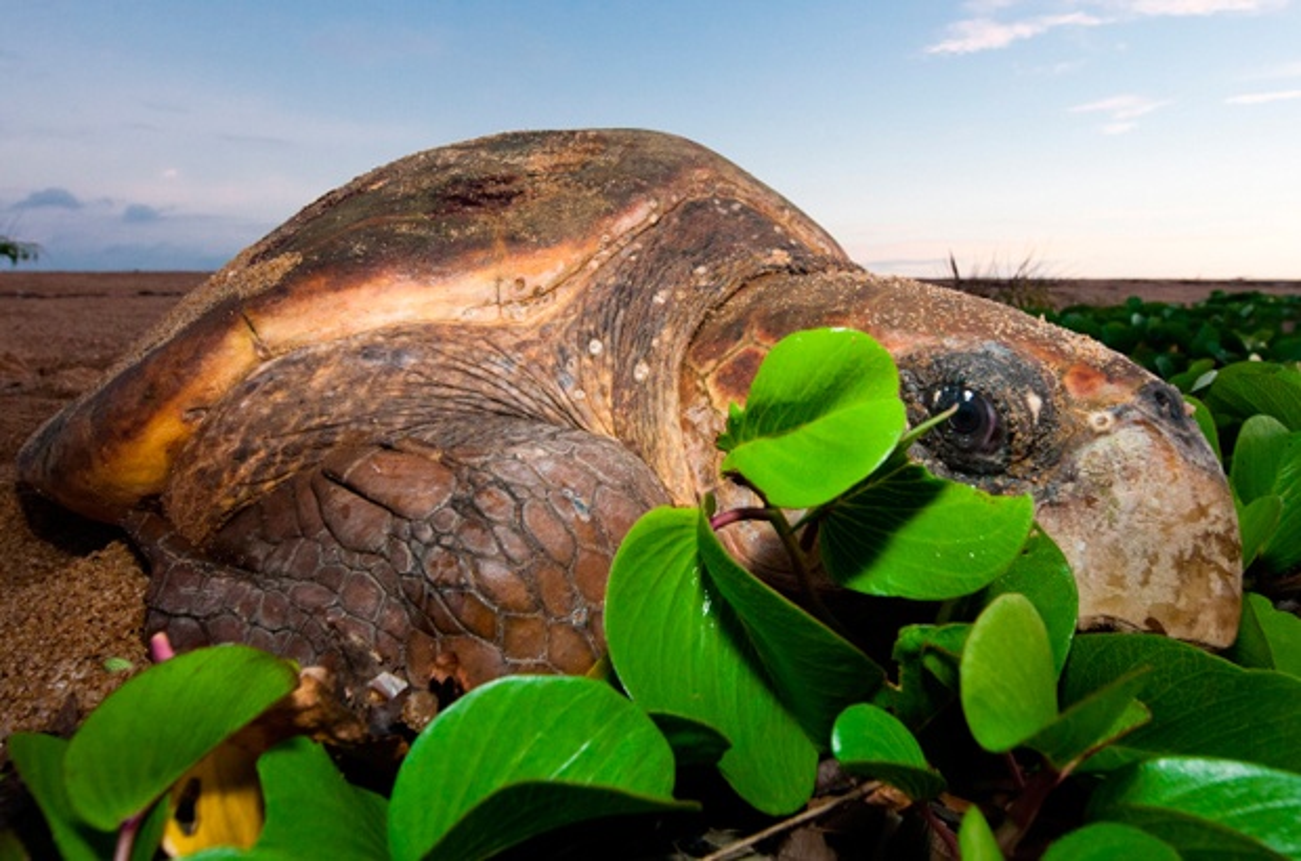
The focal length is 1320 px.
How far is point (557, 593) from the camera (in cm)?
43.0
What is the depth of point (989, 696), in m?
0.287
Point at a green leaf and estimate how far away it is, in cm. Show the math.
Pixel: (701, 660)
Edges: (626, 536), (794, 809)
Size in the image = sqrt((794 - 626)^2 + (809 - 536)^2) = 321 px
Physical size: about 8.0 cm
Distance = focal length * physical size / size in the image = 1320 * 8.0 / 321 = 32.9 cm
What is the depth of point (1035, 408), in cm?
47.9
